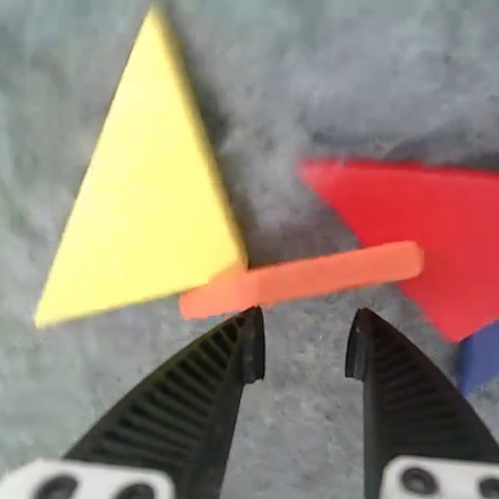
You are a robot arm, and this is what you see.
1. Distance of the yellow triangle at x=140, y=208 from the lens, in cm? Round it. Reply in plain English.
From the viewpoint of this photo, the yellow triangle at x=140, y=208 is 13 centimeters away.
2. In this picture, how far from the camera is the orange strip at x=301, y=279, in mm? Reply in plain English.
In this image, the depth of the orange strip at x=301, y=279 is roughly 134 millimeters.
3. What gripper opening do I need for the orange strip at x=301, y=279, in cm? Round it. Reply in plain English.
The orange strip at x=301, y=279 is roughly 1 centimeter across.
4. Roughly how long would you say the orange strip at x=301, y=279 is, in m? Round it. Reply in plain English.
Lengthwise, the orange strip at x=301, y=279 comes in at around 0.07 meters.
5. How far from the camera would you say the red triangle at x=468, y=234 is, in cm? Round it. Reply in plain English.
The red triangle at x=468, y=234 appears at a camera distance of 13 centimeters.
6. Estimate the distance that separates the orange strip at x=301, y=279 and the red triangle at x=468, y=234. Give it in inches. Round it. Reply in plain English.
In the real scene, the orange strip at x=301, y=279 and the red triangle at x=468, y=234 are separated by 2 inches, point to point.
